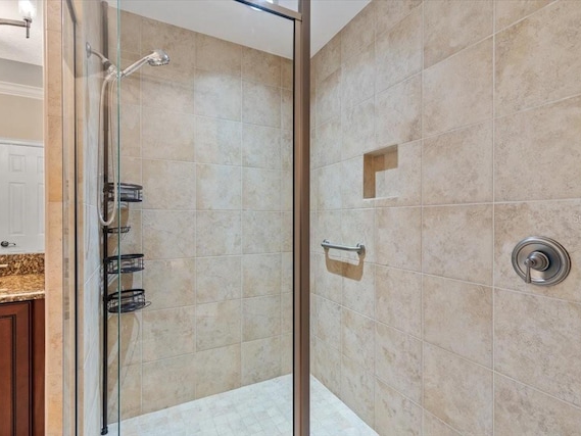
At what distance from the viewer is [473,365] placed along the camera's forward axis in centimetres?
104

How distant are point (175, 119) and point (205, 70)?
271 mm

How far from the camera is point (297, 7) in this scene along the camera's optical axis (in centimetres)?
109

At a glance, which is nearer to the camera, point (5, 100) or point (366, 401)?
point (5, 100)

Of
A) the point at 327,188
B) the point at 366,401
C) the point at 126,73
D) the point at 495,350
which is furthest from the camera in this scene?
the point at 327,188

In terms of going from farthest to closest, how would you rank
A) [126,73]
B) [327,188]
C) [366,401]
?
[327,188], [366,401], [126,73]

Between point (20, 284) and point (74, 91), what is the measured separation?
0.73m

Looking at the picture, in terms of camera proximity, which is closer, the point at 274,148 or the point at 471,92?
the point at 471,92

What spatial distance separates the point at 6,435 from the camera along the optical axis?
3.35ft

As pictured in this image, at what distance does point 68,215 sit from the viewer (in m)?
0.88

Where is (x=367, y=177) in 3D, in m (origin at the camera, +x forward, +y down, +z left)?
(1.61, -0.22, -0.42)

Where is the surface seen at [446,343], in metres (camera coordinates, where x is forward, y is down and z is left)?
(1.14, 0.49, -0.61)

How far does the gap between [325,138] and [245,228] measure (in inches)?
35.3

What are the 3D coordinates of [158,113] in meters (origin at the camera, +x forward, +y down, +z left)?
(1.36, -0.47, 0.60)

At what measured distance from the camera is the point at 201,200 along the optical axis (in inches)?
55.2

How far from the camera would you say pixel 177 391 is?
1.44 meters

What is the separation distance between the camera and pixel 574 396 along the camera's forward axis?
0.79 meters

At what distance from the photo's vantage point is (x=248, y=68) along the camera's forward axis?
4.54ft

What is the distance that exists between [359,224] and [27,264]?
1.46 metres

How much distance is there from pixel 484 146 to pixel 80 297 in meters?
1.41

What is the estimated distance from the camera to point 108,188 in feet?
4.15

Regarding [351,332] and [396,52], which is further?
[351,332]

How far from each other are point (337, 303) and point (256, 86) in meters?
1.30
